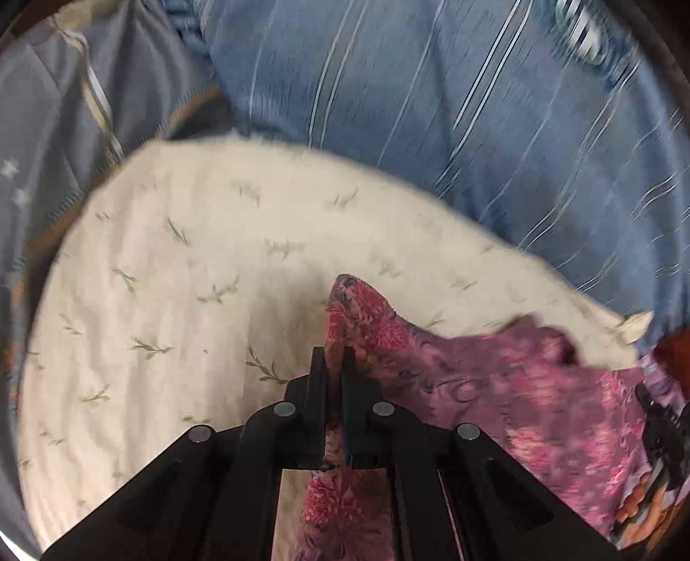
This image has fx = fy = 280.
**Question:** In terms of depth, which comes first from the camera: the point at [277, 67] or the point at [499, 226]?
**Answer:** The point at [277, 67] is nearer.

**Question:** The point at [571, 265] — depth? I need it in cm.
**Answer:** 30.2 centimeters from the camera.

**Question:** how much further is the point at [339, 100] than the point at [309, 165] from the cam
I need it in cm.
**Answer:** Close to 5.3 centimeters.

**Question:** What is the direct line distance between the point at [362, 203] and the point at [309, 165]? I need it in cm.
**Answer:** 4.9 centimeters

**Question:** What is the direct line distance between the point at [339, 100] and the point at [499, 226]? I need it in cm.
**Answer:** It's about 23.8 centimeters.

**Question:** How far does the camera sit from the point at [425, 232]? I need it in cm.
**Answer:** It's about 19.4 centimeters away.

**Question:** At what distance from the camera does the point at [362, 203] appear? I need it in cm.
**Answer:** Approximately 18.8 centimeters.

